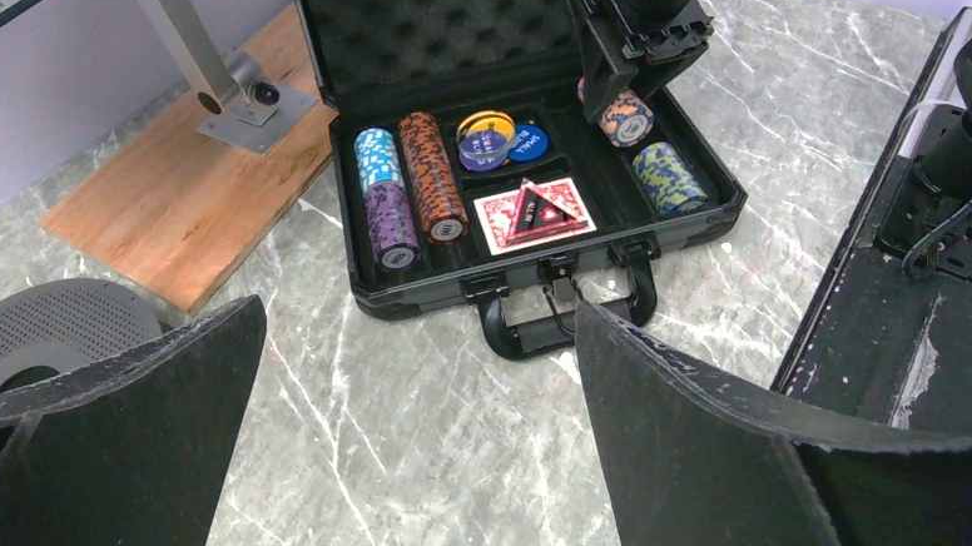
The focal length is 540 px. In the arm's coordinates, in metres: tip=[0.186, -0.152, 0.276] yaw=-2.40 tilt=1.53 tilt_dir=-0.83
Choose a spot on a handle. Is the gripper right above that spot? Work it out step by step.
Handle: at (541, 336)
Going straight down, the gripper lands at: (473, 512)
Error right in the picture ≈ 0.056 m
Error up in the picture ≈ 0.118 m
Picture right, in the arm's axes = (cos(yaw), sin(yaw)) = (cos(-2.40), sin(-2.40)) = (-0.737, -0.675)
Picture up, in the arm's axes = (-sin(yaw), cos(yaw)) = (0.675, -0.737)
Move = error right · picture right + error up · picture up = 0.056 · (-0.737, -0.675) + 0.118 · (0.675, -0.737) = (0.038, -0.125) m
Target = tip + move = (0.186, -0.152) + (0.038, -0.125) = (0.224, -0.277) m
Distance to move = √(0.038² + (-0.125)²) = 0.131 m
Lined up (within 0.02 m)? 0.131 ≥ 0.02, so no
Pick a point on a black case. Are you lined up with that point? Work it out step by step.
Black case: at (439, 26)
Going straight down, the gripper lands at: (473, 512)
Error right in the picture ≈ -0.016 m
Error up in the picture ≈ 0.418 m
Picture right, in the arm's axes = (cos(yaw), sin(yaw)) = (cos(-2.40), sin(-2.40)) = (-0.737, -0.675)
Picture up, in the arm's axes = (-sin(yaw), cos(yaw)) = (0.675, -0.737)
Move = error right · picture right + error up · picture up = -0.016 · (-0.737, -0.675) + 0.418 · (0.675, -0.737) = (0.294, -0.297) m
Target = tip + move = (0.186, -0.152) + (0.294, -0.297) = (0.480, -0.449) m
Distance to move = √(0.294² + (-0.297)²) = 0.418 m
Lined up (within 0.02 m)? 0.418 ≥ 0.02, so no
